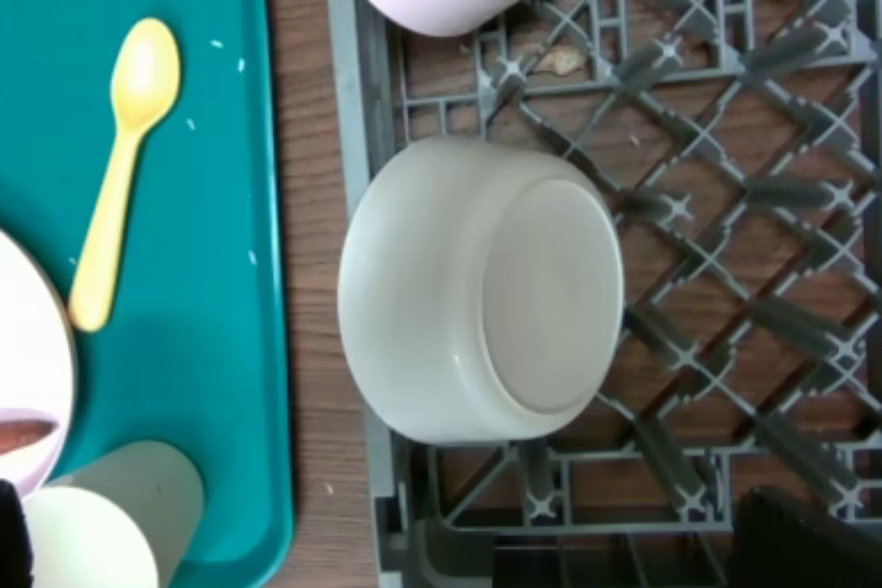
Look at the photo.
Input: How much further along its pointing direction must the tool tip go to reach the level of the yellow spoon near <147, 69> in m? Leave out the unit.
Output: 0.287
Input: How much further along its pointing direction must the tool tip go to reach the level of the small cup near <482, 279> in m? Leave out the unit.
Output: 0.131
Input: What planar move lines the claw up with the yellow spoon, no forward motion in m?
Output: left by 0.112, up by 0.003
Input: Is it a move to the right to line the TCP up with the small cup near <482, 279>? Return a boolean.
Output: True
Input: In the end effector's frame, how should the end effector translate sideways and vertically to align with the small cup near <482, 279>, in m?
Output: right by 0.031, down by 0.031
